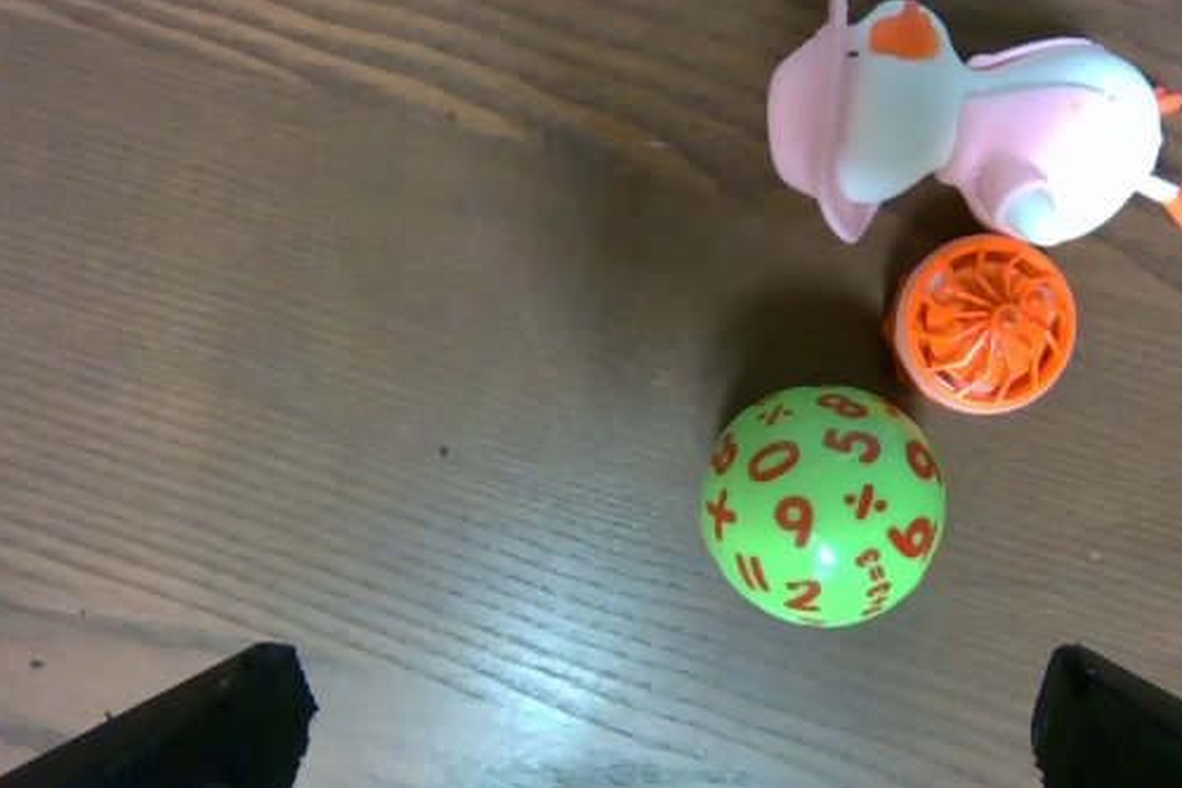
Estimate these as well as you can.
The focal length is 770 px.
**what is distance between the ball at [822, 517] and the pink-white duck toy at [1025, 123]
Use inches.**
Roughly 4.5 in.

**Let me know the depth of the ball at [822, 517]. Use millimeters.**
Estimated at 182 mm.

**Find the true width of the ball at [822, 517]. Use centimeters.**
Just about 6.0 cm.

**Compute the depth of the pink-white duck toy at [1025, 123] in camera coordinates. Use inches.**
The depth is 7.7 in.

